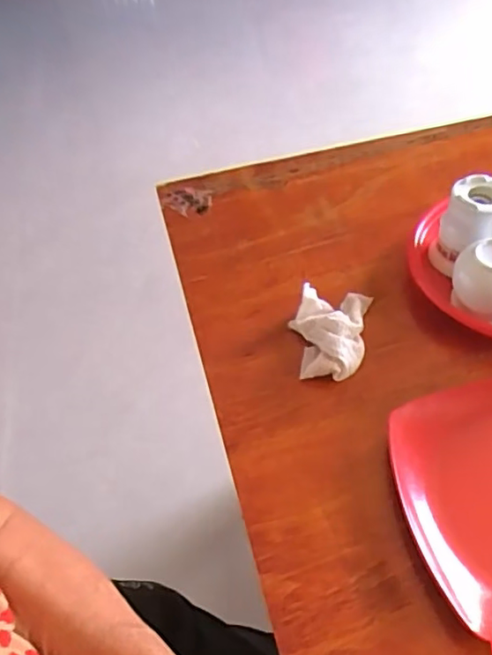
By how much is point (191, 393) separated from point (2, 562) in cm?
84.8

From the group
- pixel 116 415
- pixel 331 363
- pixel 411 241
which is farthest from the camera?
pixel 116 415

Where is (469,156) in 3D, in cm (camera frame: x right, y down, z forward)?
(28.5, -21.7, 73.6)

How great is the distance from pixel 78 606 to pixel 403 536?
0.741 ft

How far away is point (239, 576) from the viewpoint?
99.8 centimetres

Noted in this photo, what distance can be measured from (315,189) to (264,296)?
19.4 cm

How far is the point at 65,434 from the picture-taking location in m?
1.14

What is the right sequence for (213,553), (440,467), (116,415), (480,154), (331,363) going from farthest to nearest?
(116,415), (213,553), (480,154), (331,363), (440,467)

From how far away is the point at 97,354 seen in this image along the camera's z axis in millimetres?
1328

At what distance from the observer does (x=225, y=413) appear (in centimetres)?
51.3

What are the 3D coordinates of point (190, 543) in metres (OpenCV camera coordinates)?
(-0.093, 0.375, 1.010)

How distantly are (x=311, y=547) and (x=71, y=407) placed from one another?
87.7 centimetres

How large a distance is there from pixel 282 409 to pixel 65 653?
260mm

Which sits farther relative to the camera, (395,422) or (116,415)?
(116,415)

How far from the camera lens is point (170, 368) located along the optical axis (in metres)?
1.24

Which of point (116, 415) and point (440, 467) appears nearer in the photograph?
point (440, 467)

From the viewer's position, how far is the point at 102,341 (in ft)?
4.45

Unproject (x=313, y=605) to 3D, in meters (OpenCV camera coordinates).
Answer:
(0.046, 0.193, 0.388)

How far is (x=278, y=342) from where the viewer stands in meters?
0.57

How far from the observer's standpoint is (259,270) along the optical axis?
2.109 ft

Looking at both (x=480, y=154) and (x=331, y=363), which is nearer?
(x=331, y=363)

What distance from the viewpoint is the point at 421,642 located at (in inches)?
14.10

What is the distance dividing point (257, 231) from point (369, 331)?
0.679ft
